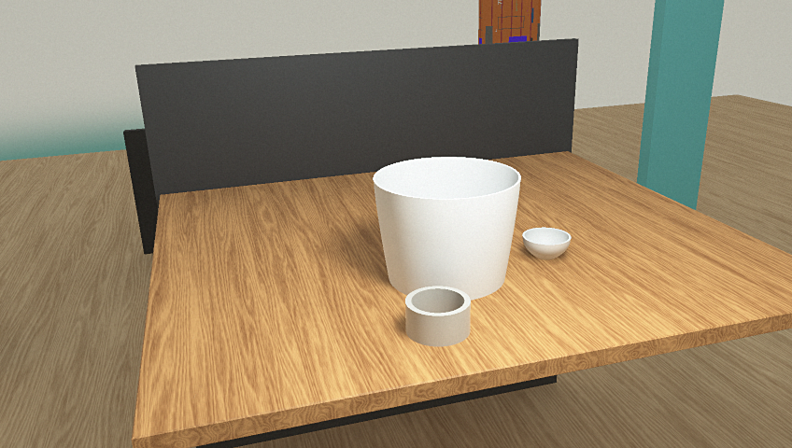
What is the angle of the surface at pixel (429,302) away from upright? about 0°
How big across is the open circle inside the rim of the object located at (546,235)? about 77 millimetres
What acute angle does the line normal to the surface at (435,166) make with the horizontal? about 4°
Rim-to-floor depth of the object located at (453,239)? about 169 millimetres
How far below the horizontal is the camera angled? about 21°
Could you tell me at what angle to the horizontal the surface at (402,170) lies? about 86°
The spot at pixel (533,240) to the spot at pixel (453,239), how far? about 285 millimetres
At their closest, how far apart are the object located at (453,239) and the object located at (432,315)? about 35 millimetres
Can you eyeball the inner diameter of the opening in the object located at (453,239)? about 230 millimetres
